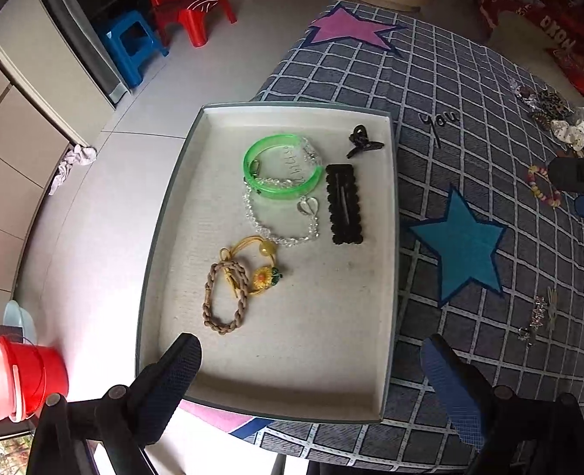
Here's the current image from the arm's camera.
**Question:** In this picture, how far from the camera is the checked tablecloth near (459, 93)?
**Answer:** It's roughly 30.1 centimeters from the lens.

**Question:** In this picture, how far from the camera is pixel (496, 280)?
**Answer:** It's roughly 21.5 centimeters from the lens.

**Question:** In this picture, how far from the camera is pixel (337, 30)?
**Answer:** It's roughly 36.1 centimeters from the lens.

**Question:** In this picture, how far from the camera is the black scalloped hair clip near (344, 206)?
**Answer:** It's roughly 23.9 centimeters from the lens.

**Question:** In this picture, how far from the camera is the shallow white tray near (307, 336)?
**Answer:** It's roughly 20.9 centimeters from the lens.

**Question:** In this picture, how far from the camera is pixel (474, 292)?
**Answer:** It's roughly 21.4 centimeters from the lens.

